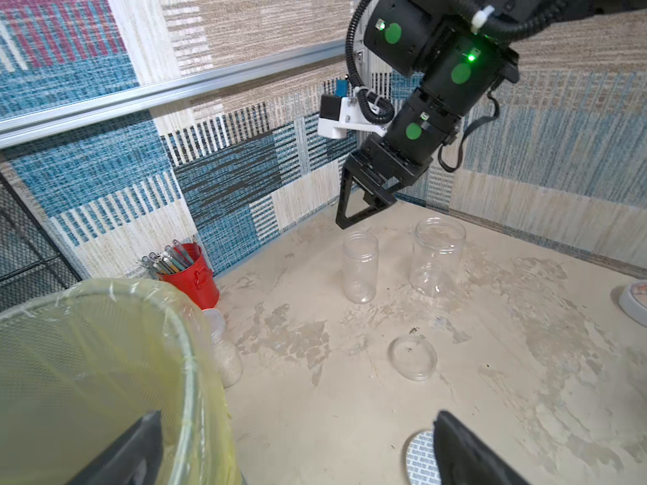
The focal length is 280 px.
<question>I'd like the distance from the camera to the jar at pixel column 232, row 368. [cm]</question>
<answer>44.4 cm, roughly.</answer>
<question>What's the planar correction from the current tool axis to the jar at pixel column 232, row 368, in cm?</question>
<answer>Move 10.9 cm left and 28.0 cm down.</answer>
